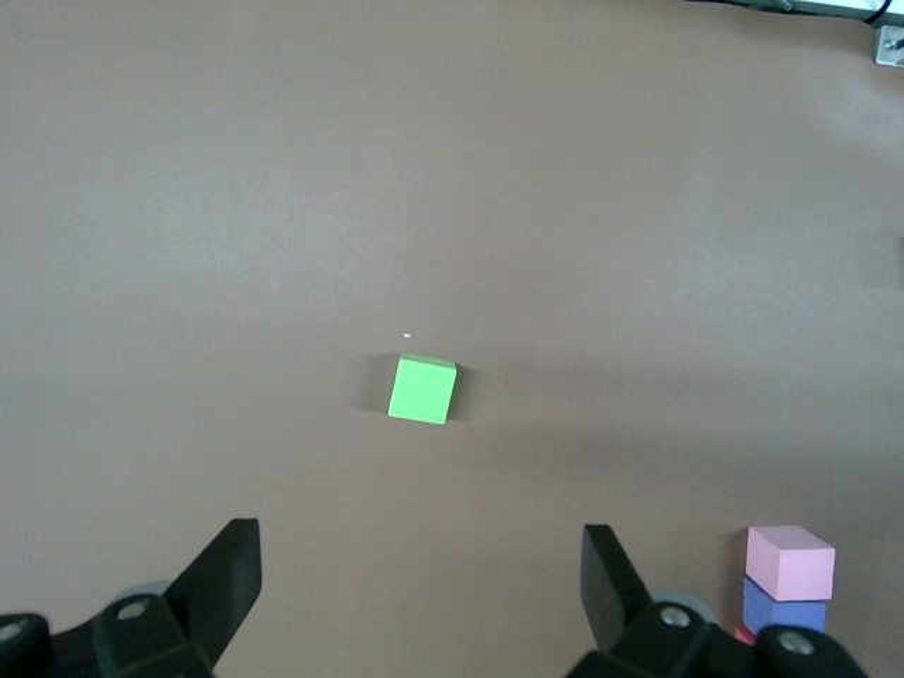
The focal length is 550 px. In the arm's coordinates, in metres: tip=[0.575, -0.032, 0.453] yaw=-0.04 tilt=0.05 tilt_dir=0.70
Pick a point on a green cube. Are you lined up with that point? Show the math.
Green cube: pixel (425, 380)
Where the gripper would land: (432, 384)
Gap right in the picture ≈ -0.007 m
Gap up in the picture ≈ 0.005 m
Picture right, in the arm's axes = (cos(yaw), sin(yaw)) = (cos(-0.04), sin(-0.04)) = (0.999, -0.040)
Picture up, in the arm's axes = (-sin(yaw), cos(yaw)) = (0.040, 0.999)
Move = gap right * picture right + gap up * picture up = -0.007 * (0.999, -0.040) + 0.005 * (0.040, 0.999) = (-0.007, 0.005) m
Target = tip + move = (0.575, -0.032) + (-0.007, 0.005) = (0.568, -0.027) m
Length of the move = sqrt((-0.007)^2 + 0.005^2) = 0.009 m
Lined up (within 0.02 m)? 0.009 < 0.02, so yes
